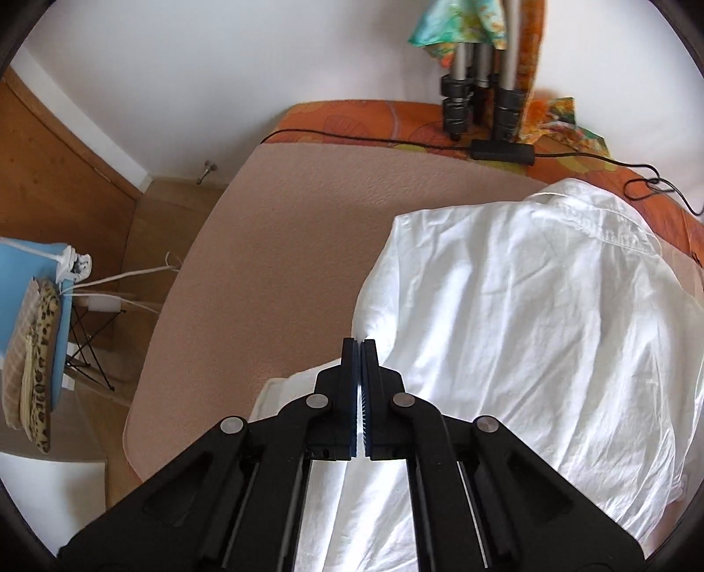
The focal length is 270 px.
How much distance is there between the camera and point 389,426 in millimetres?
72

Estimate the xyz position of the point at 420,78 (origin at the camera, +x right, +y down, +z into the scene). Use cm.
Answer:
(8.0, -24.3, 24.8)

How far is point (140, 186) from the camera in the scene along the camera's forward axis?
3.233 feet

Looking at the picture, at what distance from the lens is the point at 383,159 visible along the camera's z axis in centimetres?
25.8

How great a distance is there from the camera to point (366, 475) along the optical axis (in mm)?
137

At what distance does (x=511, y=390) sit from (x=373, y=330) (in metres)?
0.102

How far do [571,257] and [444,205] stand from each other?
4.61 inches

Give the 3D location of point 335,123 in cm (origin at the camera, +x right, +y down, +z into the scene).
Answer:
(-2.2, -20.6, 30.8)

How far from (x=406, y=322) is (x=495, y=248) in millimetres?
86

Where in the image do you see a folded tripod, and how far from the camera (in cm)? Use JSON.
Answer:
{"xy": [480, 88], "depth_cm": 18.8}

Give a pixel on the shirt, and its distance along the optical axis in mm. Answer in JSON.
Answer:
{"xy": [528, 330], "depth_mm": 155}

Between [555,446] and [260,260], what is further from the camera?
[260,260]

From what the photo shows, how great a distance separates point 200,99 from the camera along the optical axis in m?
0.397

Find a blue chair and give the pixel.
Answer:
(27, 273)

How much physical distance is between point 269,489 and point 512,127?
1.003 ft

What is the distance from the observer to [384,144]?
10.60 inches

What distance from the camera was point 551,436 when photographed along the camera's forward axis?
12.1cm

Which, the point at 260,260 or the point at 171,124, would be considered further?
the point at 171,124

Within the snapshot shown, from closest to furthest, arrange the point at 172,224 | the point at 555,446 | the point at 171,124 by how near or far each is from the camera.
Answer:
1. the point at 555,446
2. the point at 171,124
3. the point at 172,224

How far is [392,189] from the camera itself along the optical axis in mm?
241
